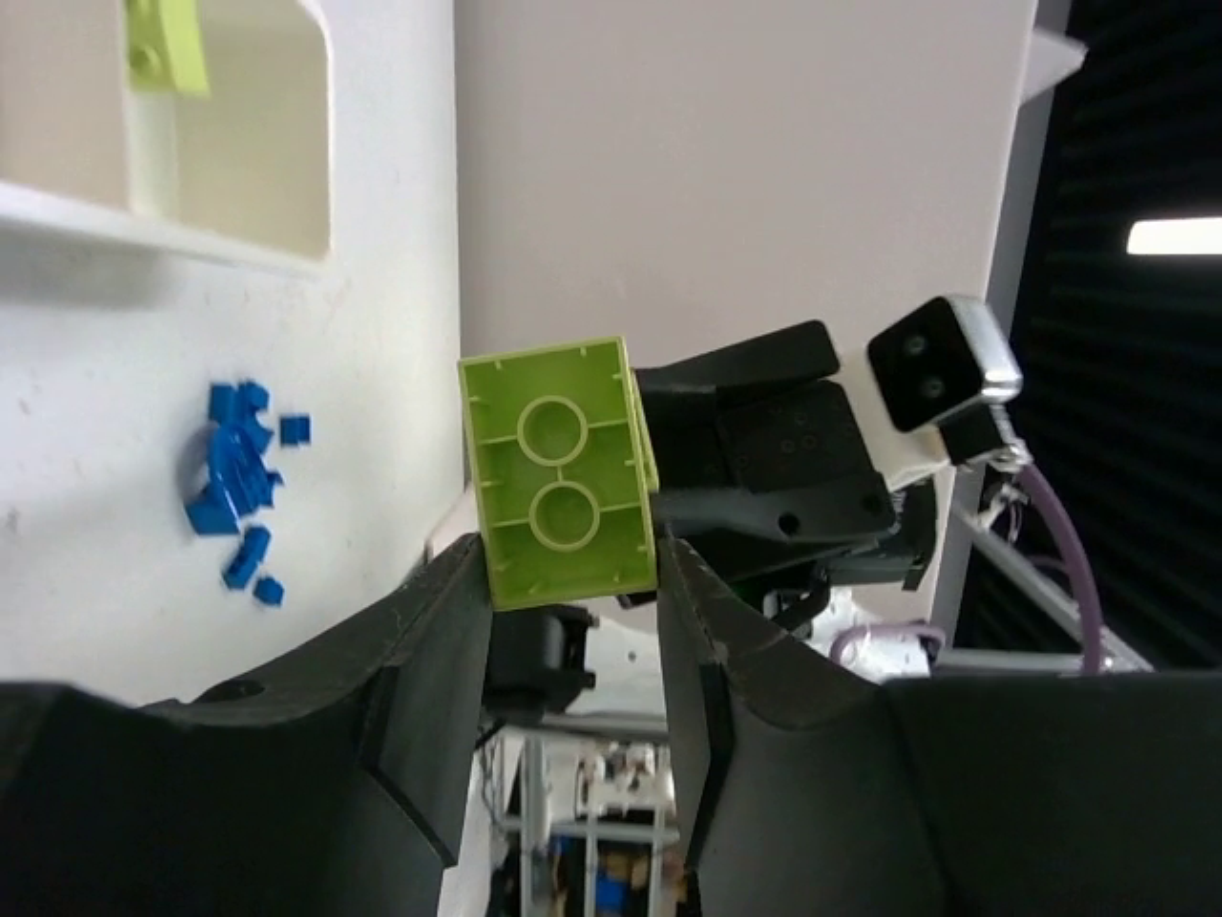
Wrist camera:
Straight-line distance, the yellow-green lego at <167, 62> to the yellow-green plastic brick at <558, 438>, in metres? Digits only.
0.192

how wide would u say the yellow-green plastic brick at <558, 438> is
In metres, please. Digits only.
0.033

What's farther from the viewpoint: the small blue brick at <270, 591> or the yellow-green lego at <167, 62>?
small blue brick

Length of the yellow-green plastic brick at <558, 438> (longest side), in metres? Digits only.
0.048

